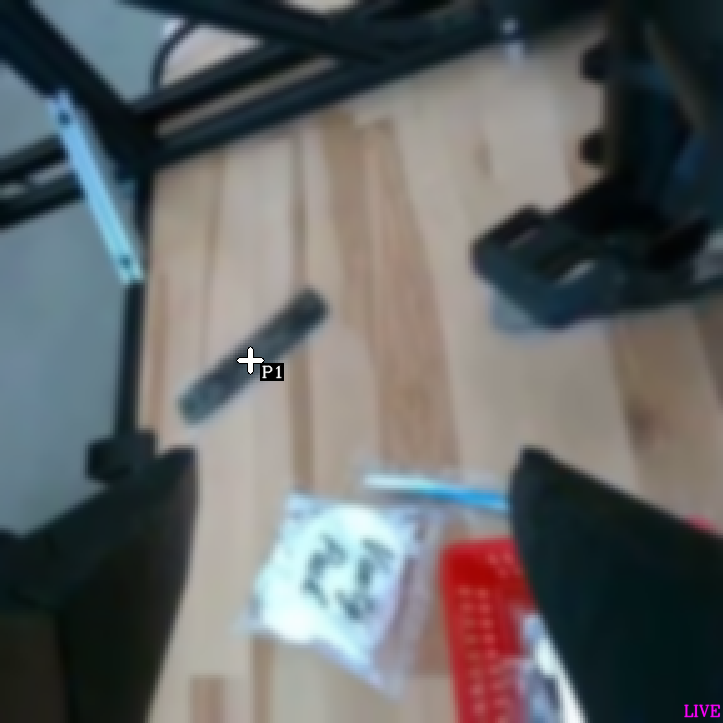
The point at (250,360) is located 34.8 centimeters from the end effector's fingertips.
